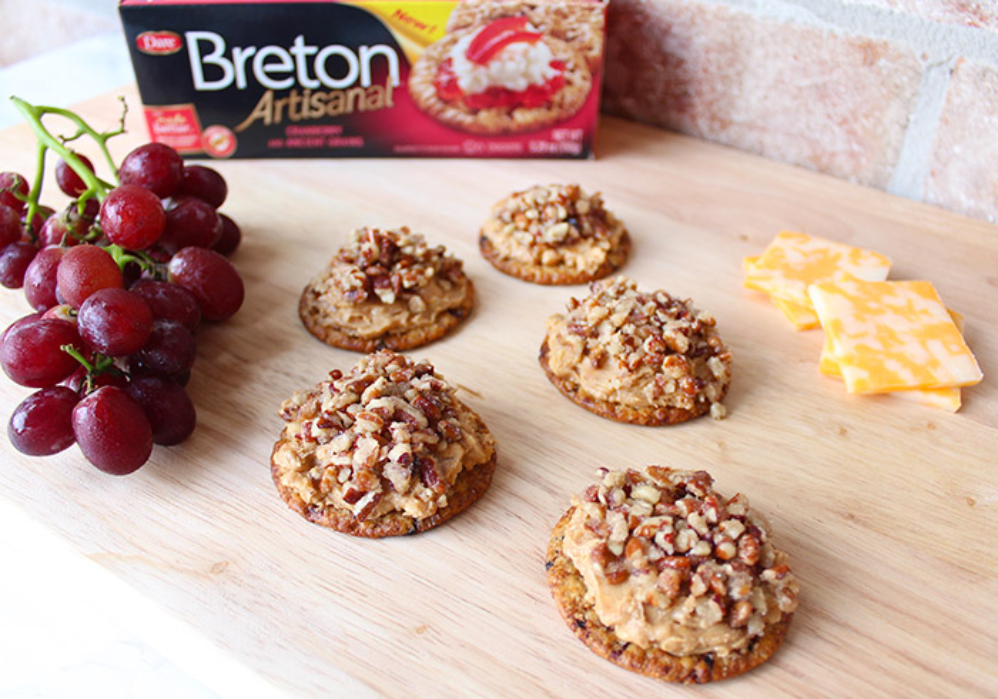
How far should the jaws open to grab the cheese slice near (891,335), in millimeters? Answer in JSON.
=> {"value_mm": 32}
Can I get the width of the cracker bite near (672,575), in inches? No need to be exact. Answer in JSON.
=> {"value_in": 2}
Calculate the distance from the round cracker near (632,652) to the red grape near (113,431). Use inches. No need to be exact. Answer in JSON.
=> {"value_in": 5}
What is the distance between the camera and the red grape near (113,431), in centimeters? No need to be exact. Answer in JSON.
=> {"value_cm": 31}
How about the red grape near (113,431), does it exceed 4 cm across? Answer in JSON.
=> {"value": false}
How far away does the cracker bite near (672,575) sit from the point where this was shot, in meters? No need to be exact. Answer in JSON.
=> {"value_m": 0.28}
